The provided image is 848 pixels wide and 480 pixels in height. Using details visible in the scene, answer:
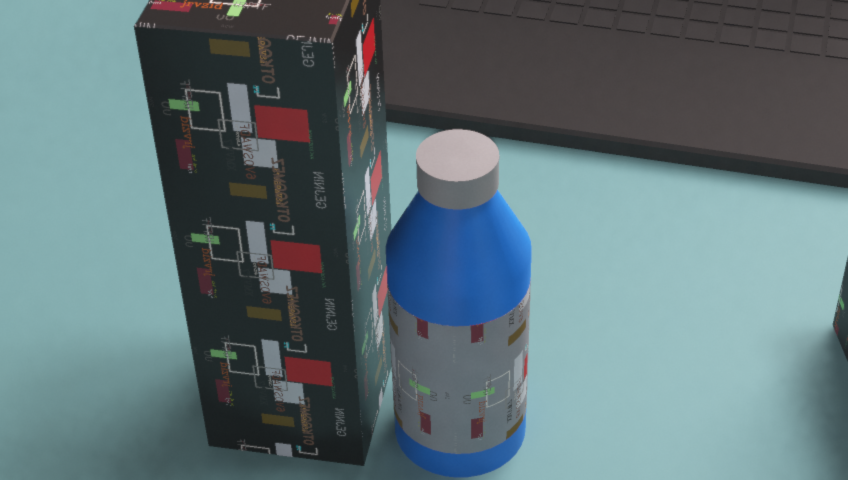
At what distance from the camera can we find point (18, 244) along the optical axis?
0.732 meters

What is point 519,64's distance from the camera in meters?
0.816

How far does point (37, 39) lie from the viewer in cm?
86.6

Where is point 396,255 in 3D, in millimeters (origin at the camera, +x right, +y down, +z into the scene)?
(-10, 6, 561)

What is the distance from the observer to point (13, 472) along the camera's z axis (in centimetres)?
62.5

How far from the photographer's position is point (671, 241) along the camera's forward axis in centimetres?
72.3

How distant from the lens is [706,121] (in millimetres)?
774

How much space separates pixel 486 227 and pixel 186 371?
0.611ft

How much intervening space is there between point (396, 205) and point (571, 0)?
0.627 feet

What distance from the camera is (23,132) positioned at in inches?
31.49

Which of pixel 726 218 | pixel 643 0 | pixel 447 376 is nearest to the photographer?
pixel 447 376

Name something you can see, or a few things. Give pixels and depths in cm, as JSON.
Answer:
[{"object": "box", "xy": [277, 213], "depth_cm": 53.7}]

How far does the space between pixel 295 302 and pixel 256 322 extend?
0.021m

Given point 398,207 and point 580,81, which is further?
point 580,81

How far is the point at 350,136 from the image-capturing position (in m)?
0.526

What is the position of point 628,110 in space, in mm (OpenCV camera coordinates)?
(106, -67, 782)

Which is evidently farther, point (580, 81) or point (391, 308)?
point (580, 81)

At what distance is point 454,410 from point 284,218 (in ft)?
0.361
